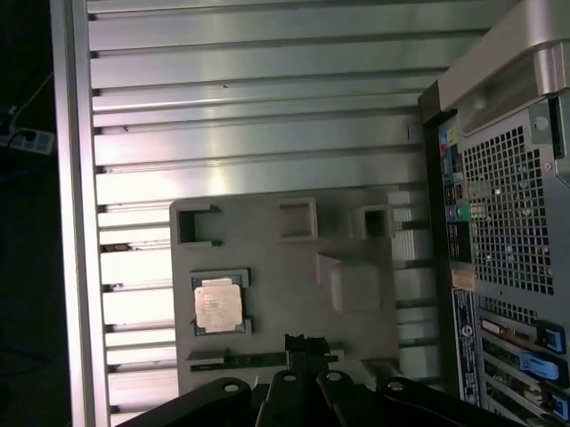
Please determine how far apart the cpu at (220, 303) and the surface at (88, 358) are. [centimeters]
14.8
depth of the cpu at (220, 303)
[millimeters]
330
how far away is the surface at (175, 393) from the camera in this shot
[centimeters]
34.6
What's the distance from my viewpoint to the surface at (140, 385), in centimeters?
34.6
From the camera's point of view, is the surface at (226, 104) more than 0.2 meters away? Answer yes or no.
yes
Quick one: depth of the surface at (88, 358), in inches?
13.6
